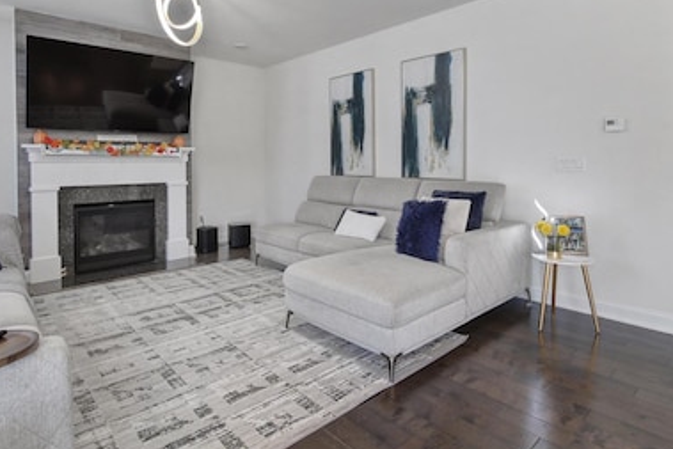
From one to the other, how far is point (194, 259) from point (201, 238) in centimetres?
41

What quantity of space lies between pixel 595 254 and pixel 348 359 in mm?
2005

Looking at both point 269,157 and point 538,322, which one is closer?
point 538,322

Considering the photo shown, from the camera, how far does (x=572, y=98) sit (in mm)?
2864

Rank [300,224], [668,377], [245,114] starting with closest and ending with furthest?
[668,377]
[300,224]
[245,114]

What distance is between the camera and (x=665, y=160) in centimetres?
250

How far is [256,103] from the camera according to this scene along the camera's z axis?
6047 mm

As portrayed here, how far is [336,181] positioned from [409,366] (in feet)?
9.12

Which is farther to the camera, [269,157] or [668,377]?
[269,157]

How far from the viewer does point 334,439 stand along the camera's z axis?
1838mm

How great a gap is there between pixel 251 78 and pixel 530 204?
4427 millimetres

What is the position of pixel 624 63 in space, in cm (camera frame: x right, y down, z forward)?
(205, -115, 257)

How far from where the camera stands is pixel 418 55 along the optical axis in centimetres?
388

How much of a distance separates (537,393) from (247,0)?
3675mm

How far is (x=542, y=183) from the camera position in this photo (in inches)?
124

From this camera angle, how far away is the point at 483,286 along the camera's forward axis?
9.10 feet

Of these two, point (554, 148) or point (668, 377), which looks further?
point (554, 148)

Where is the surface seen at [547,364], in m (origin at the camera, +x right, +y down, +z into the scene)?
(1.22, 0.77, 2.33)

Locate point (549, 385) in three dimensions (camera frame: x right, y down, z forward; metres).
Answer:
(1.11, 0.81, 2.12)

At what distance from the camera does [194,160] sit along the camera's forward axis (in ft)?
18.2

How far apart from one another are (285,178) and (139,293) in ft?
8.87

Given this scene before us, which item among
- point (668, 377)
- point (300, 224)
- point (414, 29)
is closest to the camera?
point (668, 377)

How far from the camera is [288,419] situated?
198 centimetres
